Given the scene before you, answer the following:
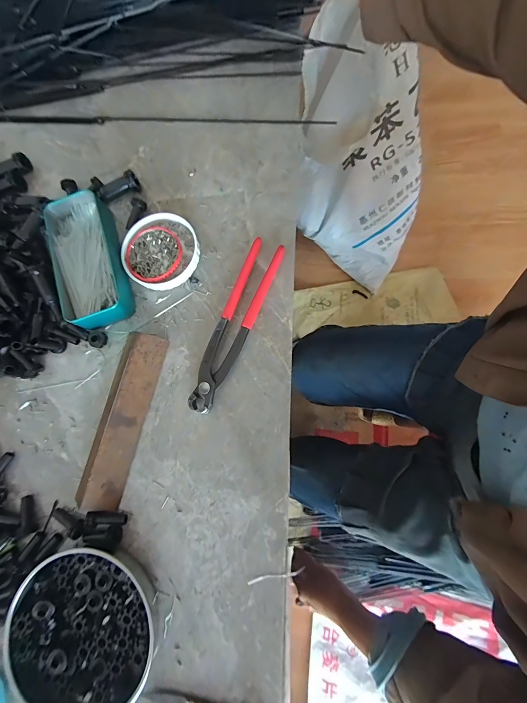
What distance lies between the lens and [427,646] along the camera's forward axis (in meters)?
0.405

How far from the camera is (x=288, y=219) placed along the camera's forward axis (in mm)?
373

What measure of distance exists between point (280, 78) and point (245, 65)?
5.2 centimetres

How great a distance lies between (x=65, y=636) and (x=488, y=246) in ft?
5.003

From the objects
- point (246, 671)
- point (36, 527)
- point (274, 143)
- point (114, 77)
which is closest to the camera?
point (246, 671)

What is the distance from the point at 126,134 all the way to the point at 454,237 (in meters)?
1.245

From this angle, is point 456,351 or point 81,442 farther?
point 456,351

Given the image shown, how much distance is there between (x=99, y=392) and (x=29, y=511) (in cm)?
14.3

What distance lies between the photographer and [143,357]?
33.8 cm

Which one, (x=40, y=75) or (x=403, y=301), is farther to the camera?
(x=403, y=301)

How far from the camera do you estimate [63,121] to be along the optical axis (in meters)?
0.439

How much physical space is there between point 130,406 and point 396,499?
399mm

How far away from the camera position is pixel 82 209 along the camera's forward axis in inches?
15.08

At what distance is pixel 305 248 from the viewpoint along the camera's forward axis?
1157 mm

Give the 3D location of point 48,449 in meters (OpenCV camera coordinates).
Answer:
(-0.237, 0.108, 0.353)

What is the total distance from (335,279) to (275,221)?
857mm

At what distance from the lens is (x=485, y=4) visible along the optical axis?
0.172 metres

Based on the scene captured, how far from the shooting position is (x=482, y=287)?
1126 mm

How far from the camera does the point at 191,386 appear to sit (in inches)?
13.68

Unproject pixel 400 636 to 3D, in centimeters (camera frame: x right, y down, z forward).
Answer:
(16.8, 35.2, 40.3)

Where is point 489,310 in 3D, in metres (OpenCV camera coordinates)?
(0.787, -0.143, 1.120)

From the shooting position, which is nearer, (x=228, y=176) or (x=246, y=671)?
(x=246, y=671)

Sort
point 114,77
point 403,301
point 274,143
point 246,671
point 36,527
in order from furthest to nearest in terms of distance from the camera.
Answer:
point 403,301 → point 114,77 → point 274,143 → point 36,527 → point 246,671
